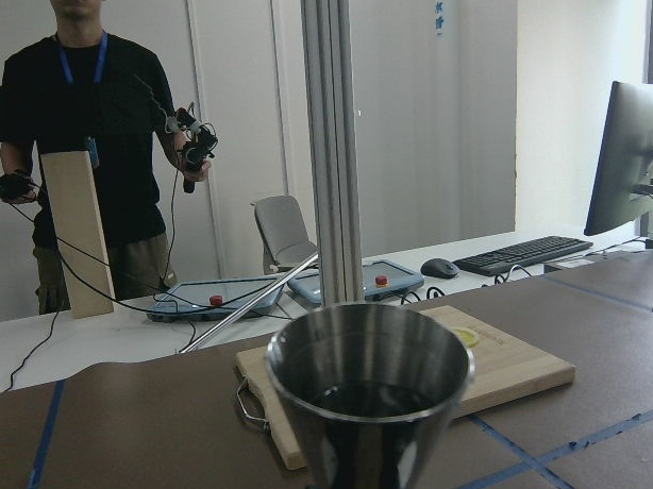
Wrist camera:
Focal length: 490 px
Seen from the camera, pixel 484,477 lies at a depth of 404 millimetres.
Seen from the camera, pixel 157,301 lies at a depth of 1170 millimetres.
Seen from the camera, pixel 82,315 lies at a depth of 1195 millimetres.
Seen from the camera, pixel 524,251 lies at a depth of 1410 millimetres.
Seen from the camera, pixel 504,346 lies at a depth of 602 millimetres.
